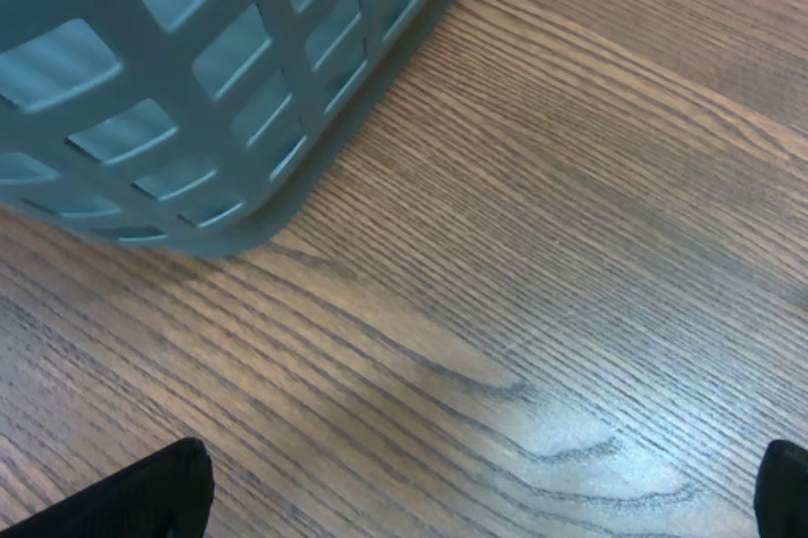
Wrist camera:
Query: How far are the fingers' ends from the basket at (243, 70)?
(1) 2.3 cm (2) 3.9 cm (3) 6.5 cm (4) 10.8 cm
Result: 4
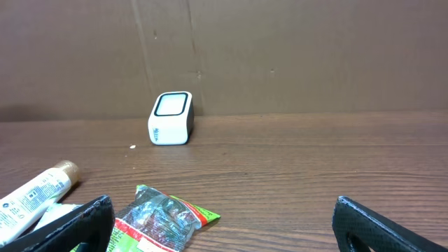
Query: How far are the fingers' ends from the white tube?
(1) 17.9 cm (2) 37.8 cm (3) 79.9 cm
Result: 2
